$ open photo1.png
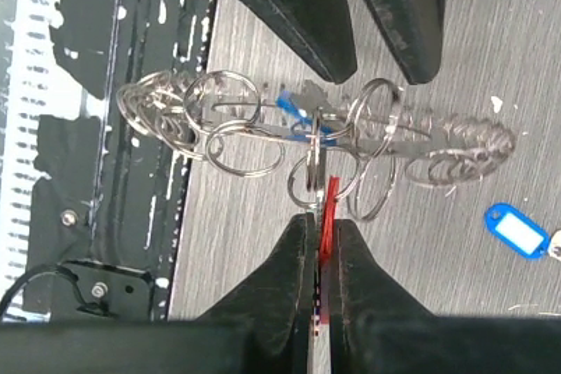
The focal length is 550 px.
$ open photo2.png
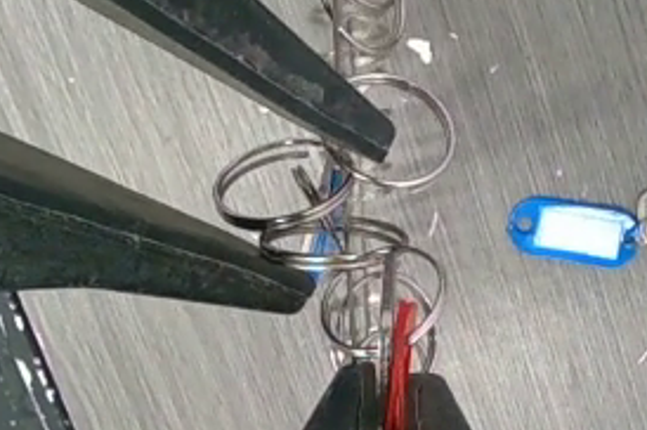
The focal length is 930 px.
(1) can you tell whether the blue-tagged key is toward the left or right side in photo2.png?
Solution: right
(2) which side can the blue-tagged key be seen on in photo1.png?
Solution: right
